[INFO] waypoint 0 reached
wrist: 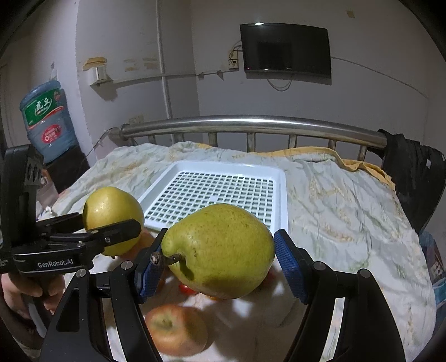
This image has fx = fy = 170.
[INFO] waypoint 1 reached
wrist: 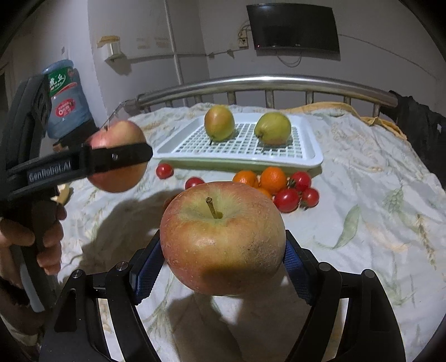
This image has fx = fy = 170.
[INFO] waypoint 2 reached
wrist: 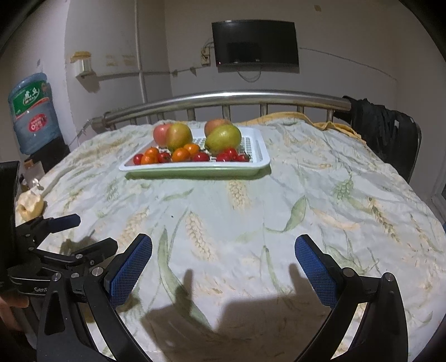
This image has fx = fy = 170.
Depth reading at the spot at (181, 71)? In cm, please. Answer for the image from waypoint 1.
106.9
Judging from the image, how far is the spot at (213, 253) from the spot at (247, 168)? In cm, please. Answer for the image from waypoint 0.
39.3
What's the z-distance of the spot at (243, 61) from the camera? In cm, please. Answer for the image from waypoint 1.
127.2
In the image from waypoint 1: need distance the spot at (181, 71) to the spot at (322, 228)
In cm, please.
135.1
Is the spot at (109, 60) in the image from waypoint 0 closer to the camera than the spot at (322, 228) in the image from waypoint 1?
No.
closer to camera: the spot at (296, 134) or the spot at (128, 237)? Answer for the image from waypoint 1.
spot at (128, 237)
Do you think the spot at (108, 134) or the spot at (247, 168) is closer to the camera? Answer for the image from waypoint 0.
spot at (247, 168)
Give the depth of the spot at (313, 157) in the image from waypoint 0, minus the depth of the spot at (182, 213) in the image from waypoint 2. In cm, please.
25.2
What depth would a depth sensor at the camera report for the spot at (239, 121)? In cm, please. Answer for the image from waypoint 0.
53.3
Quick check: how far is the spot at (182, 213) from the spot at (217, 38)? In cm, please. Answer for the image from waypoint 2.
160.6
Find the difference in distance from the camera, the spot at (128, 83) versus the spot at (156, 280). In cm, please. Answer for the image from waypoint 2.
73.0
